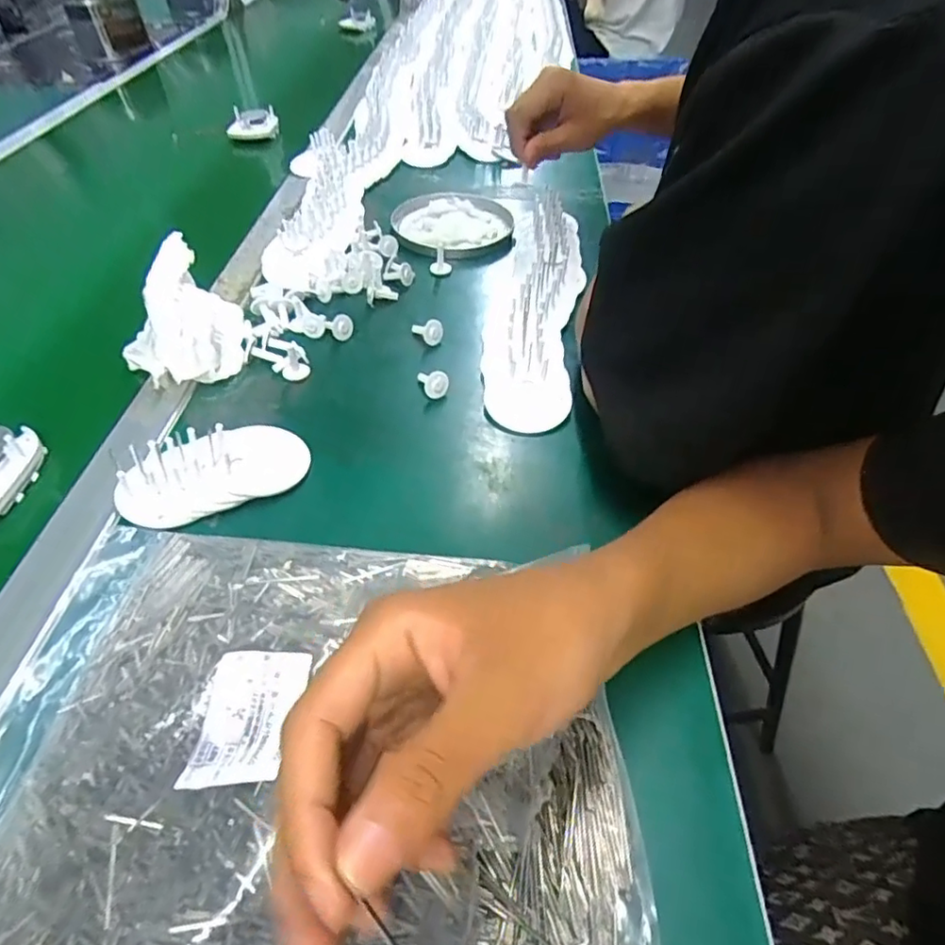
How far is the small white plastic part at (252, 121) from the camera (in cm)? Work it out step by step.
Endpoints: (226, 128), (279, 128)
Actual span ≈ 7.5 cm
Span in pixels = 279 − 226 = 53 px
Focal length ≈ 590 px
Depth = focal length × actual span / span in pixels = 590 × 7.5 / 53 = 83.5 cm
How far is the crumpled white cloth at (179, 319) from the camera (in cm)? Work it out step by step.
Endpoints: (178, 231), (178, 384)
Actual span ≈ 11.7 cm
Span in pixels = 384 − 231 = 153 px
Depth = focal length × actual span / span in pixels = 590 × 11.7 / 153 = 45.1 cm
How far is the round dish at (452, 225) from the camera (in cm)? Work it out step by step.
Endpoints: (390, 225), (514, 225)
Actual span ≈ 13.6 cm
Span in pixels = 514 − 390 = 124 px
Depth = focal length × actual span / span in pixels = 590 × 13.6 / 124 = 64.7 cm
